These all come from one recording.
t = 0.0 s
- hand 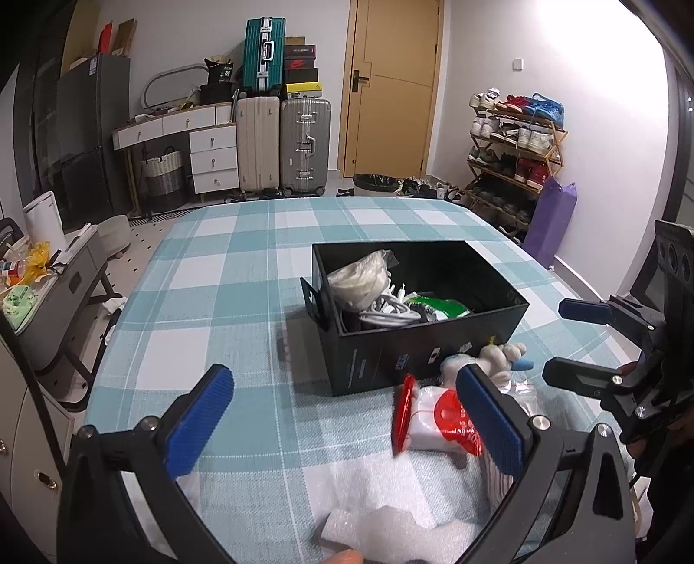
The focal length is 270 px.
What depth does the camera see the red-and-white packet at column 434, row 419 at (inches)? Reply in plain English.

Depth: 6.6 in.

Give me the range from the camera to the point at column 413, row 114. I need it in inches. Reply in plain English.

It's about 83.5 in away.

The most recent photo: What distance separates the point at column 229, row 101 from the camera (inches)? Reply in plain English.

Somewhere near 53.9 in.

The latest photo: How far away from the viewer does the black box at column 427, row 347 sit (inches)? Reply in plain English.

Roughly 7.5 in from the viewpoint.

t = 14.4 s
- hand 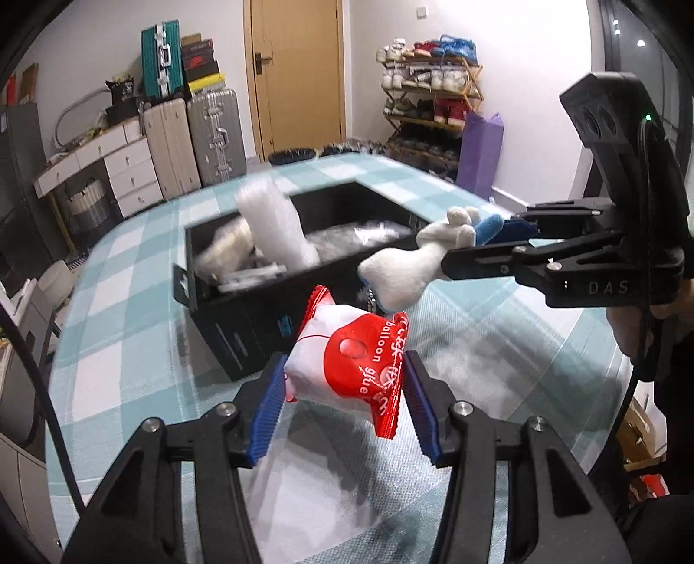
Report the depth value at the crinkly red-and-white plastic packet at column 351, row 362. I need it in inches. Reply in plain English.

Close to 4.3 in.

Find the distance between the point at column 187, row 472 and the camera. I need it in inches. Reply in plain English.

Around 4.7 in.

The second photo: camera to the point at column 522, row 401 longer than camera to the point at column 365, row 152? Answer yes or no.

no

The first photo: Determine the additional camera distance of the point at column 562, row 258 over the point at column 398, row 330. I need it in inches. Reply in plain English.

Looks like 42.1 in.

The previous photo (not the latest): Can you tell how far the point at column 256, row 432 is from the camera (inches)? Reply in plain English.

Depth: 6.7 in.

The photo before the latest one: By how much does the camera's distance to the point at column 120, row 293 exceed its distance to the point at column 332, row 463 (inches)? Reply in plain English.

It's 29.3 in deeper.

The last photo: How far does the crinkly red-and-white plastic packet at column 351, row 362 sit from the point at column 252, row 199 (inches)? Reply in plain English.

Approximately 4.2 in.

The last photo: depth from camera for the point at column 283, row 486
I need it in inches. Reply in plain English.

Depth: 4.8 in.

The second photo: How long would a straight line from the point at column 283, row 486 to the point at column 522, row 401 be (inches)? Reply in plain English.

That's roughly 6.8 in.

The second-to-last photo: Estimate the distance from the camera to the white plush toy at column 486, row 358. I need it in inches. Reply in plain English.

The camera is 8.2 in from the white plush toy at column 486, row 358.

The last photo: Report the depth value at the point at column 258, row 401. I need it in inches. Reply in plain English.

3.3 in.

